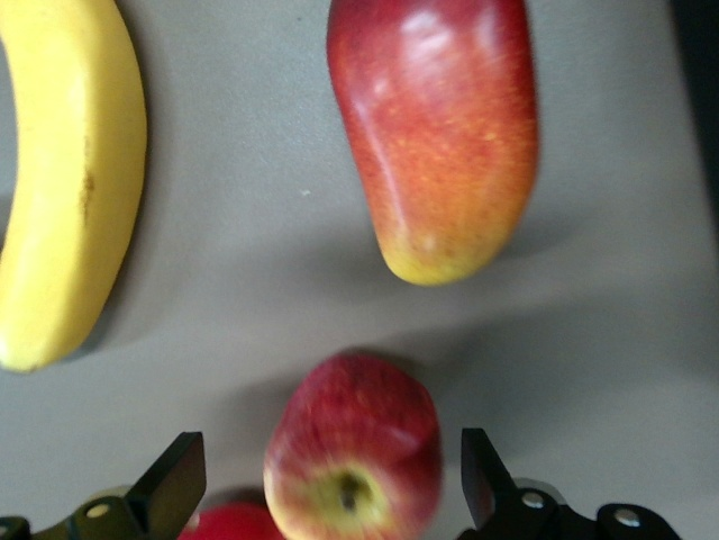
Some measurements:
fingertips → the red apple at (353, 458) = 1.8 cm.
